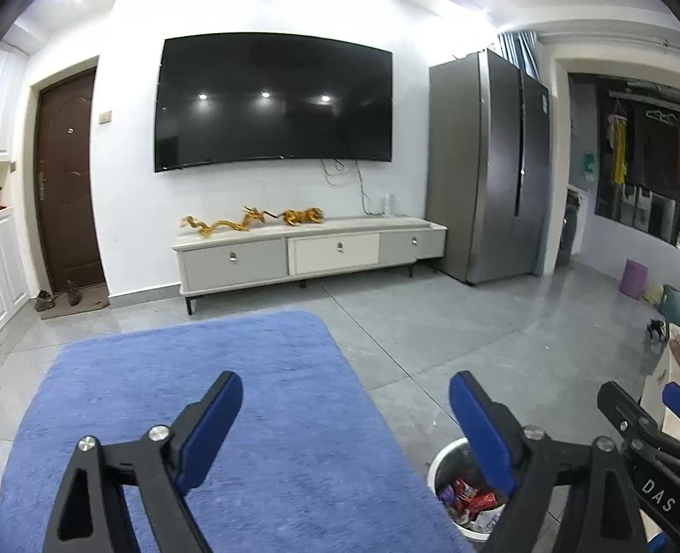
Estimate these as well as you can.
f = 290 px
viewer distance to pixel <220, 110> - 4.5 feet.
pixel <335, 173> depth value - 6.1 feet.
sensor-to-pixel <340, 92> distance - 5.2 feet.
pixel <182, 226> z distance from camera - 4.7 feet.
